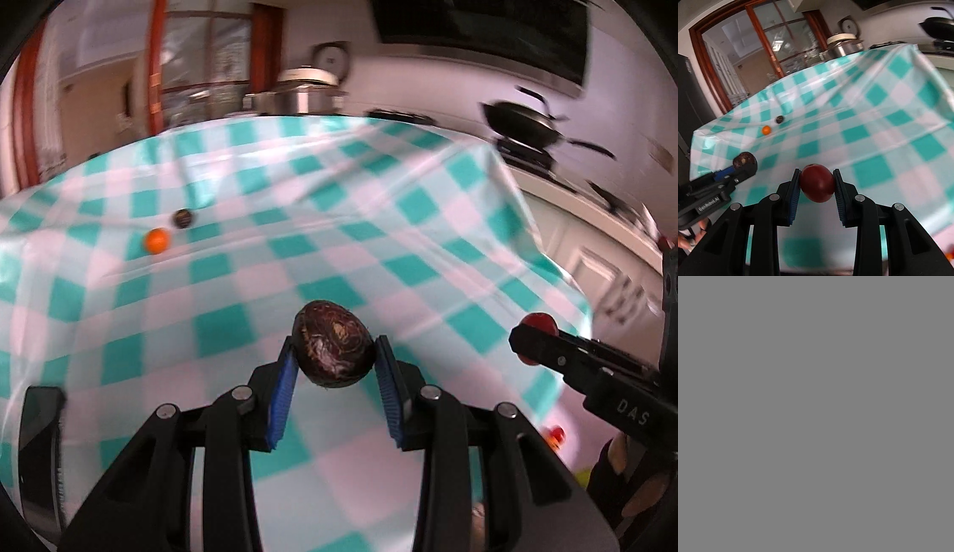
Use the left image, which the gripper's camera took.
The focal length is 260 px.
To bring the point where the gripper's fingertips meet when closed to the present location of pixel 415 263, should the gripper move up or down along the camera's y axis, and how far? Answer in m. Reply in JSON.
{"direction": "up", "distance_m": 0.057}

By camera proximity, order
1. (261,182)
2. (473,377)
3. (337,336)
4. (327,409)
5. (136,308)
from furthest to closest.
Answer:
(261,182), (136,308), (473,377), (327,409), (337,336)

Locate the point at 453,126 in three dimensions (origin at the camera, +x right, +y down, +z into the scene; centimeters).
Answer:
(51.6, -69.3, 94.5)

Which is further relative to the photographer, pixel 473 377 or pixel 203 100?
pixel 203 100

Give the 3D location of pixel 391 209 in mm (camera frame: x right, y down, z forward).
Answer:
(90, -121, 428)

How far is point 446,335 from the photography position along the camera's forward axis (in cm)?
23.3

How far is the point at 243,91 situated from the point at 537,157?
1660 mm

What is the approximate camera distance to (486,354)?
214mm

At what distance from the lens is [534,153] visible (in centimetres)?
54.6

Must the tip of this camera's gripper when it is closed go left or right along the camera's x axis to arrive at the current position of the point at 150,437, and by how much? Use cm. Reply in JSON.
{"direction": "left", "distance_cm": 5.5}

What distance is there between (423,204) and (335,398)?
35.1cm

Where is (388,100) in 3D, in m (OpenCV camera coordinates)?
(0.252, -0.895, 1.059)

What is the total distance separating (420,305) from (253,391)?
22.0 cm

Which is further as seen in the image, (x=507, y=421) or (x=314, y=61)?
(x=314, y=61)

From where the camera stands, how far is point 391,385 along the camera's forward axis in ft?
0.281

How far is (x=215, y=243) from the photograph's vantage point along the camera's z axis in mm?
352

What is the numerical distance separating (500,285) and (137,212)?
1.978ft

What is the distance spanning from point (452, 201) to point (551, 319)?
1.065ft

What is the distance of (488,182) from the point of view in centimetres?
38.0

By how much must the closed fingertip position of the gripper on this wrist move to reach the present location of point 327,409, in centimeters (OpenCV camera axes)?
(-0.8, 5.8, 4.2)

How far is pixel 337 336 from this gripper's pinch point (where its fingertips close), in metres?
0.023

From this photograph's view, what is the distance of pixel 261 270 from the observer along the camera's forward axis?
30.3 cm

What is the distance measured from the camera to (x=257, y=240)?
361mm

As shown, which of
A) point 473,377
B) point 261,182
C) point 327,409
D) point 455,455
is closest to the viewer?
point 455,455

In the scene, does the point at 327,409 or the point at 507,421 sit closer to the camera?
the point at 507,421

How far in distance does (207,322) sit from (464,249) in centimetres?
36.1

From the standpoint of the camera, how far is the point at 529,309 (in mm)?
264
